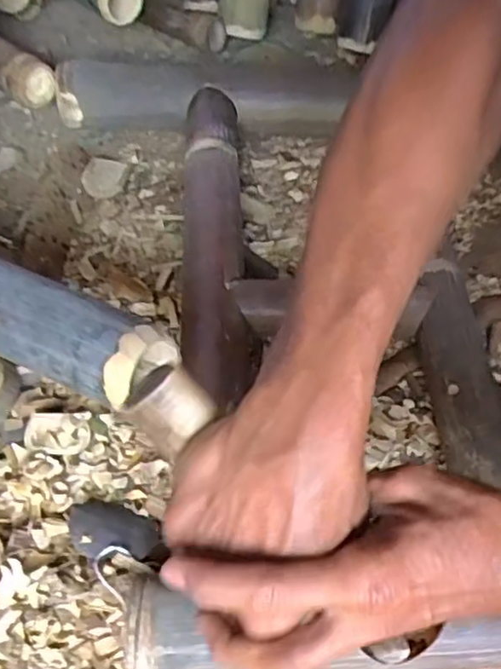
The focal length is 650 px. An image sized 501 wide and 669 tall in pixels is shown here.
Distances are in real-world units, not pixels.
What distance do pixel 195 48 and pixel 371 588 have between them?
35.93 inches

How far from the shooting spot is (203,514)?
29.8 cm

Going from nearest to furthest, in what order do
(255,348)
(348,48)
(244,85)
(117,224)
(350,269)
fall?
(350,269) < (255,348) < (117,224) < (244,85) < (348,48)

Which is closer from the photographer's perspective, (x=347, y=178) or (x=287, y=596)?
(x=287, y=596)

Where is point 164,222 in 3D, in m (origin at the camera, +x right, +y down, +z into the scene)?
(-0.092, -0.117, 0.736)

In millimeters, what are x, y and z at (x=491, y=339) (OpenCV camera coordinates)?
(238, 6, 633)

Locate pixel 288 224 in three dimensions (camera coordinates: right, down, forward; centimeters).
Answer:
(4.3, -11.7, 73.7)

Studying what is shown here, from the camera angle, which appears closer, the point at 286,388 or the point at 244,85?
the point at 286,388

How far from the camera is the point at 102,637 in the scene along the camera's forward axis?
44.8 cm

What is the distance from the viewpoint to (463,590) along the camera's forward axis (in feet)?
0.928

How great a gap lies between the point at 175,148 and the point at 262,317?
35.0 cm

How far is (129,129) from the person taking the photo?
0.828m

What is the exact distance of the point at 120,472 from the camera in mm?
528

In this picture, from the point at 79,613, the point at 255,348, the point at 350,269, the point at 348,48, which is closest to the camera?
the point at 350,269

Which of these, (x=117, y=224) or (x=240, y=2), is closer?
(x=117, y=224)

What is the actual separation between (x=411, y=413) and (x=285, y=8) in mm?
774

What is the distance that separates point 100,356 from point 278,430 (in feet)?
0.632

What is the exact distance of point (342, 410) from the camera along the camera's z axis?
0.906ft

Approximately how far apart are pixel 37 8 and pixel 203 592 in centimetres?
98.0

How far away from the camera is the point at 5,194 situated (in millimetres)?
789

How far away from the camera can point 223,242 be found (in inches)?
25.30

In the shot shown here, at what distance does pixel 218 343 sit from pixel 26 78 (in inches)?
20.48

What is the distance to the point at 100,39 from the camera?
3.249ft
